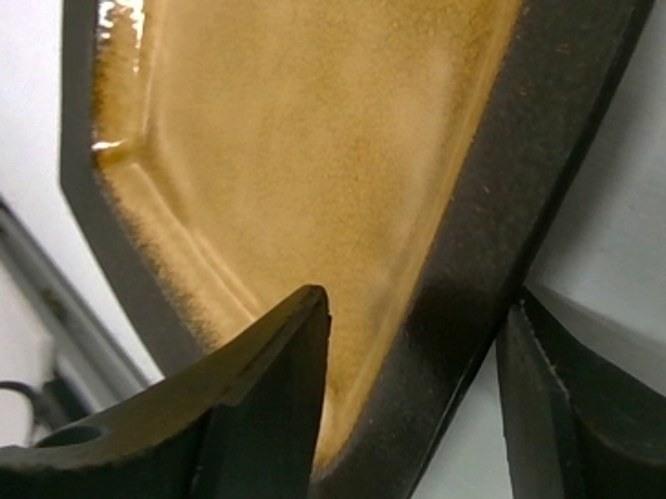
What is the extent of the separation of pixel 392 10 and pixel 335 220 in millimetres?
52

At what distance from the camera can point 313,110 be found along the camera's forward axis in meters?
0.176

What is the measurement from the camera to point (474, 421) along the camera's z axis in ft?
0.523

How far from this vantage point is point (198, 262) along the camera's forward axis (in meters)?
0.230

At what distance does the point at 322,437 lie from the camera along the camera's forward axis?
186 mm

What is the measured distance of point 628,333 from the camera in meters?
0.125

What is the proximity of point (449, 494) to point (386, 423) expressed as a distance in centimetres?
2.8

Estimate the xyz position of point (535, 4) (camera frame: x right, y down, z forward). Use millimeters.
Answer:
(31, -38, 108)

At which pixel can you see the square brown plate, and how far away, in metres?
(324, 39), 0.168 metres

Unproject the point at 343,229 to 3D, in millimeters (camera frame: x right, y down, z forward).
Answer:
(3, -5, 174)

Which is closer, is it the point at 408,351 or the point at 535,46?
the point at 535,46

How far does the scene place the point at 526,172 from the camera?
0.116 meters

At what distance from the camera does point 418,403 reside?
0.149 metres

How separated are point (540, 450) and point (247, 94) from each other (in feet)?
0.465

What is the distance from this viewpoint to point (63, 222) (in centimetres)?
35.6

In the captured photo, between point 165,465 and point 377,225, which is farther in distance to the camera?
point 377,225

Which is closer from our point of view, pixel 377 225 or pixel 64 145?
pixel 377 225

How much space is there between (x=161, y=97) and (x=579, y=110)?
0.530 ft
